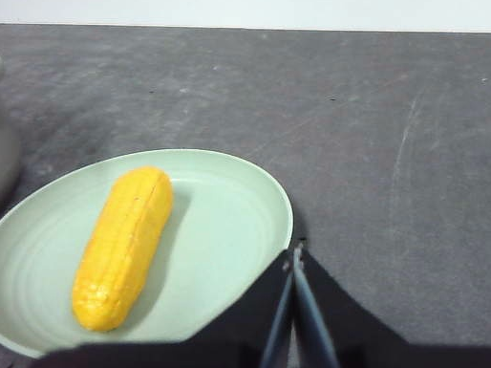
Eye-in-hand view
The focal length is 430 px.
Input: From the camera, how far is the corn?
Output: 25.6 centimetres
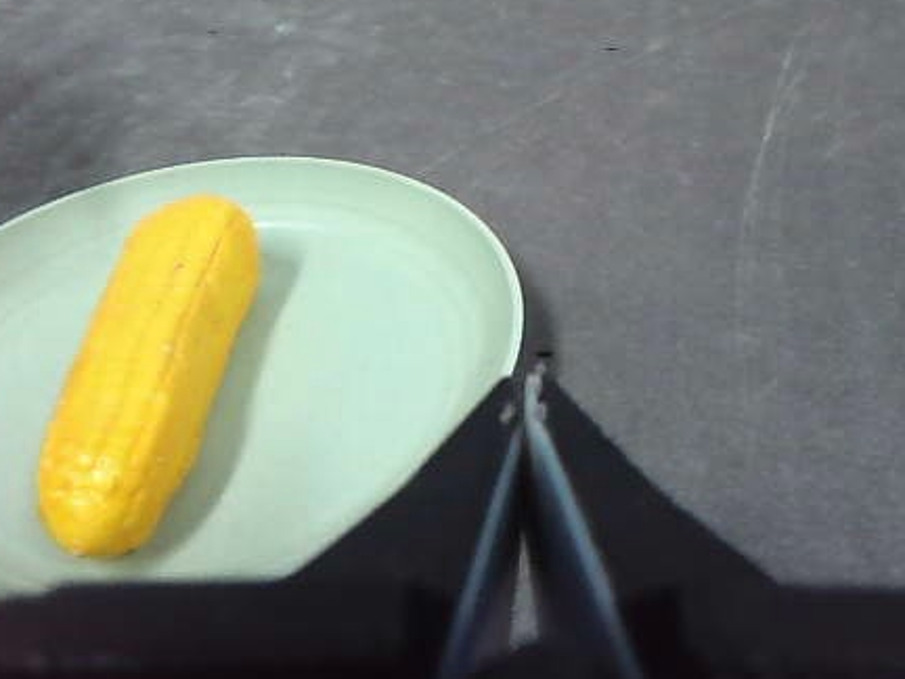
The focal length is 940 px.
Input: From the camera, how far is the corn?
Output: 24.3 centimetres
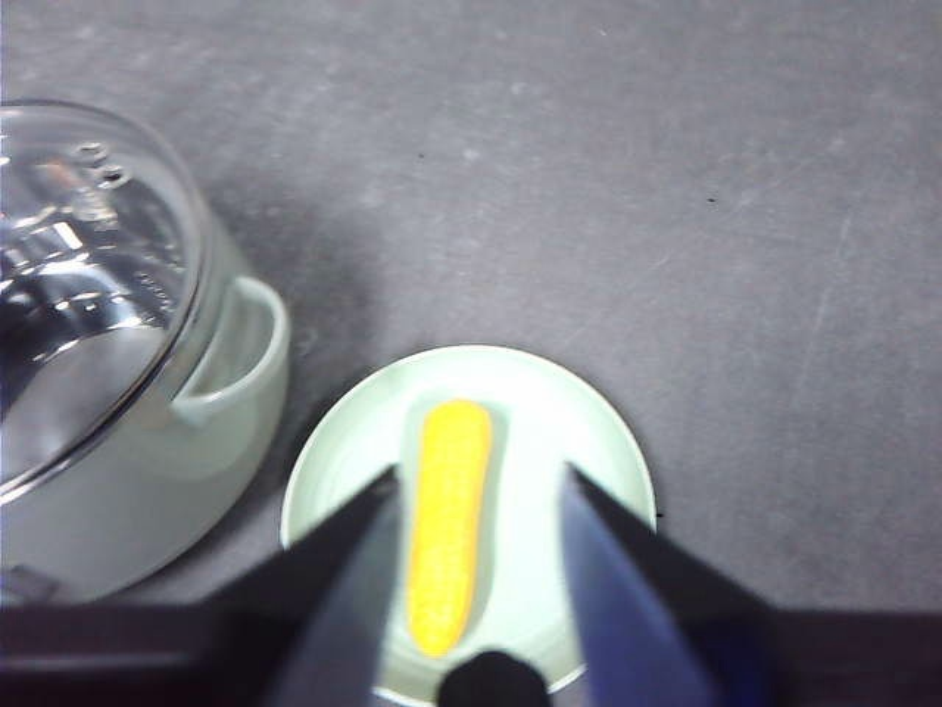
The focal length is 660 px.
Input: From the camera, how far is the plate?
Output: 40.2 centimetres
